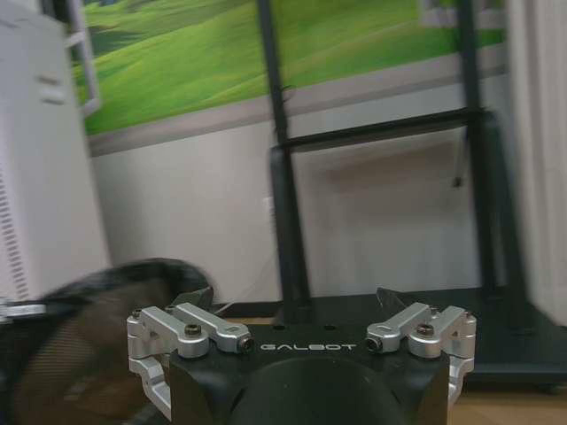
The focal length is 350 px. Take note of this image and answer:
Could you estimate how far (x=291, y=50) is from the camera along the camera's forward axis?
1.09 m

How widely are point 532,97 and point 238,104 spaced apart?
825 millimetres

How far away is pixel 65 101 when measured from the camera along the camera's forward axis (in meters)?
1.02

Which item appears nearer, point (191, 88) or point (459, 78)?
point (459, 78)

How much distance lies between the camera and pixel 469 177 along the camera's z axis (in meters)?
1.01

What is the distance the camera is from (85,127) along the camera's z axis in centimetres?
135.1

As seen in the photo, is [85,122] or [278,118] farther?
[85,122]

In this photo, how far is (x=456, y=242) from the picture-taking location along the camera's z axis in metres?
1.05

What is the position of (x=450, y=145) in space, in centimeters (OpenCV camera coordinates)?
(50.1, -20.4, 100.9)

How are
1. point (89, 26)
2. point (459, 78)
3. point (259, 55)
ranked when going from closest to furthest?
point (459, 78) < point (259, 55) < point (89, 26)

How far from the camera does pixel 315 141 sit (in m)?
0.82

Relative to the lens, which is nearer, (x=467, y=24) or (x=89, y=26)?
(x=467, y=24)

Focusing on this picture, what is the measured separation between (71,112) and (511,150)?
1.24 metres

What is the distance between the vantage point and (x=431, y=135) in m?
1.02

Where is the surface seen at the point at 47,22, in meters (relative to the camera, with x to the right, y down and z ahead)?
(-0.662, -0.552, 0.983)

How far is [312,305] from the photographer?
1079mm

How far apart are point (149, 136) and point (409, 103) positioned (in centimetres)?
90.9

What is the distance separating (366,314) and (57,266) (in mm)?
860

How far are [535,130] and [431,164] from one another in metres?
0.26

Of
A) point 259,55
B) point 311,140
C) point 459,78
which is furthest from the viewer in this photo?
point 259,55

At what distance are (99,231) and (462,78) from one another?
1.14 m

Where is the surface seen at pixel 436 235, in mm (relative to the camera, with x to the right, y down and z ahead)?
(481, 63, 1059)

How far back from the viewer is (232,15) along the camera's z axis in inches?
44.51
